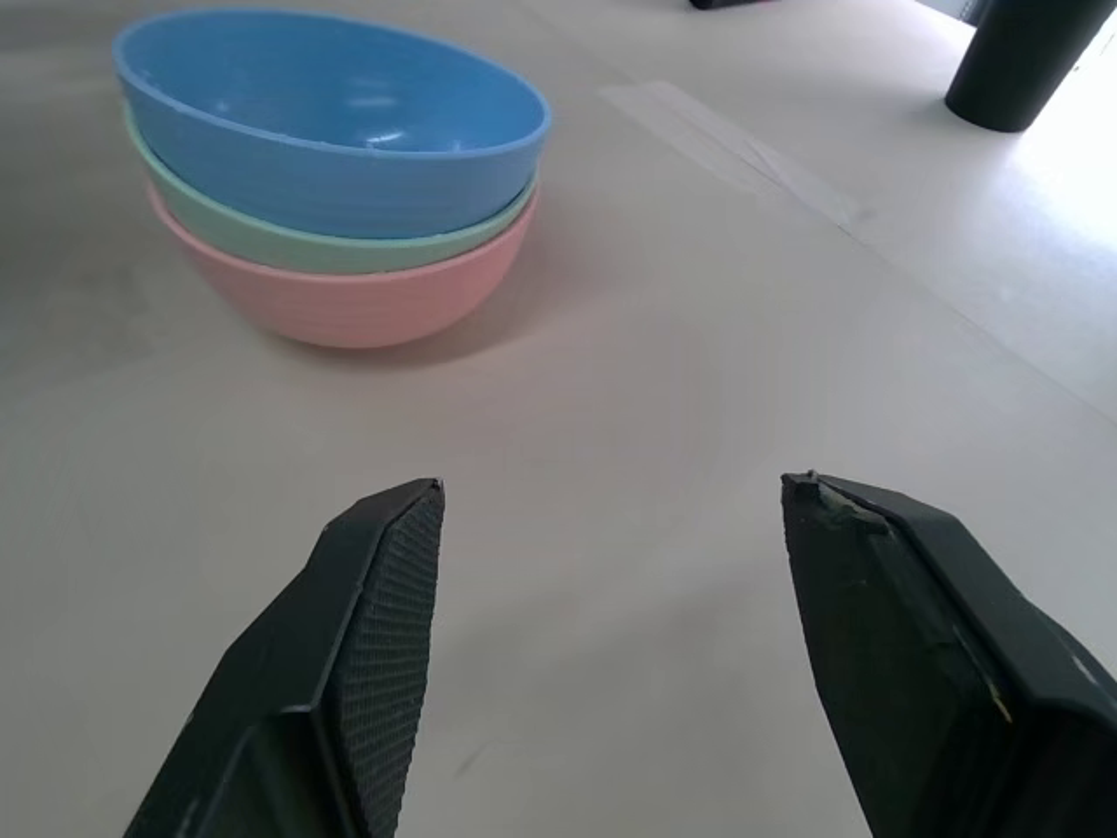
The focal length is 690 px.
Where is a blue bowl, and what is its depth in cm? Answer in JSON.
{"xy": [444, 130], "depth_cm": 27.3}
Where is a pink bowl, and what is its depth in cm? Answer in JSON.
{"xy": [358, 309], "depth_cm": 21.1}
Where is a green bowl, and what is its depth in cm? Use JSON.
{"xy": [238, 234], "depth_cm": 19.4}
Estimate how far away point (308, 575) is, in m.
0.070
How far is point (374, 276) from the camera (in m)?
0.202
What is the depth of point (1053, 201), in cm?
39.9
